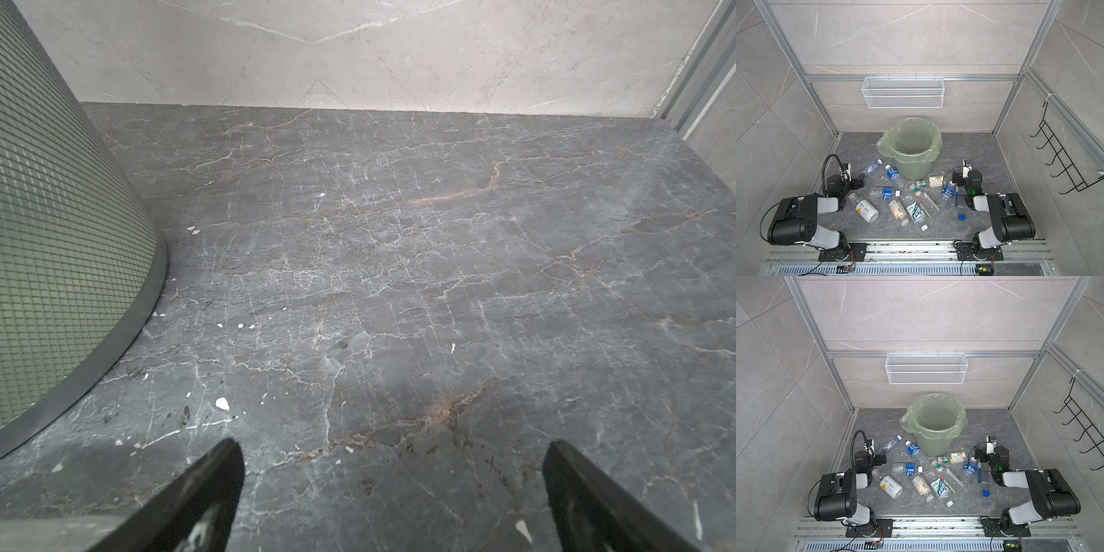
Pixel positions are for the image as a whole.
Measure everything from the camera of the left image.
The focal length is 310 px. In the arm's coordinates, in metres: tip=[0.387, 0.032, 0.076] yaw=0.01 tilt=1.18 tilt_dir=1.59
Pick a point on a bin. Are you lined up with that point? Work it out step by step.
Bin: pixel (44, 238)
Where the gripper would land if lowered straight down: (392, 492)
Gap right in the picture ≈ -0.166 m
Gap up in the picture ≈ 0.087 m
Picture right, in the arm's axes = (cos(yaw), sin(yaw)) = (cos(0.01), sin(0.01)) = (1.000, 0.010)
Picture up, in the arm's axes = (-sin(yaw), cos(yaw)) = (-0.010, 1.000)
Move = gap right × picture right + gap up × picture up = -0.166 × (1.000, 0.010) + 0.087 × (-0.010, 1.000) = (-0.167, 0.085) m
Goal = tip + move = (0.387, 0.032) + (-0.167, 0.085) = (0.220, 0.117) m
Distance to move = √((-0.167)² + 0.085²) = 0.187 m
Lined up (within 0.02 m)? 0.187 ≥ 0.02, so no
